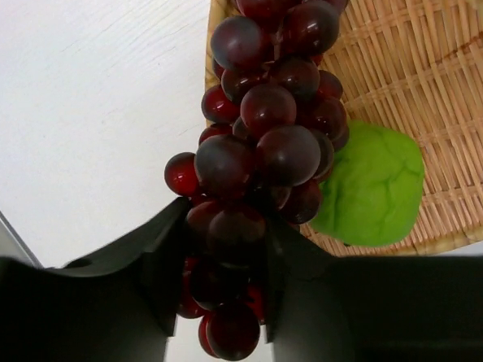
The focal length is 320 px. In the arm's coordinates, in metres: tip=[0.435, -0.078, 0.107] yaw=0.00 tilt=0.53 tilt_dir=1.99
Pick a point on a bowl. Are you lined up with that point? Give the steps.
Bowl: at (419, 62)
Where the gripper would land: (222, 205)
Gap right in the picture ≈ 0.091 m
Gap up in the picture ≈ 0.060 m
Picture right, in the arm's axes = (cos(yaw), sin(yaw)) = (cos(0.00), sin(0.00)) = (1.000, 0.000)
Picture up, in the arm's axes = (-sin(yaw), cos(yaw)) = (0.000, 1.000)
Move = gap right × picture right + gap up × picture up = 0.091 × (1.000, 0.000) + 0.060 × (0.000, 1.000) = (0.091, 0.060) m
Goal = tip + move = (0.435, -0.078) + (0.091, 0.060) = (0.526, -0.018) m
Distance to move = √(0.091² + 0.060²) = 0.109 m
Lined up (within 0.02 m)? 0.109 ≥ 0.02, so no
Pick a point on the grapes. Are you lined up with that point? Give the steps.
Grapes: at (264, 134)
Where the gripper would land: (222, 205)
Gap right in the picture ≈ 0.022 m
Gap up in the picture ≈ 0.043 m
Picture right, in the arm's axes = (cos(yaw), sin(yaw)) = (cos(0.00), sin(0.00)) = (1.000, 0.000)
Picture up, in the arm's axes = (-sin(yaw), cos(yaw)) = (0.000, 1.000)
Move = gap right × picture right + gap up × picture up = 0.022 × (1.000, 0.000) + 0.043 × (0.000, 1.000) = (0.022, 0.043) m
Goal = tip + move = (0.435, -0.078) + (0.022, 0.043) = (0.457, -0.035) m
Distance to move = √(0.022² + 0.043²) = 0.048 m
Lined up (within 0.02 m)? 0.048 ≥ 0.02, so no
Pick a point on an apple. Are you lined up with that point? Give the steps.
Apple: at (374, 186)
Where the gripper would land: (222, 205)
Gap right in the picture ≈ 0.070 m
Gap up in the picture ≈ 0.005 m
Picture right, in the arm's axes = (cos(yaw), sin(yaw)) = (cos(0.00), sin(0.00)) = (1.000, 0.000)
Picture up, in the arm's axes = (-sin(yaw), cos(yaw)) = (0.000, 1.000)
Move = gap right × picture right + gap up × picture up = 0.070 × (1.000, 0.000) + 0.005 × (0.000, 1.000) = (0.070, 0.005) m
Goal = tip + move = (0.435, -0.078) + (0.070, 0.005) = (0.505, -0.073) m
Distance to move = √(0.070² + 0.005²) = 0.070 m
Lined up (within 0.02 m)? 0.070 ≥ 0.02, so no
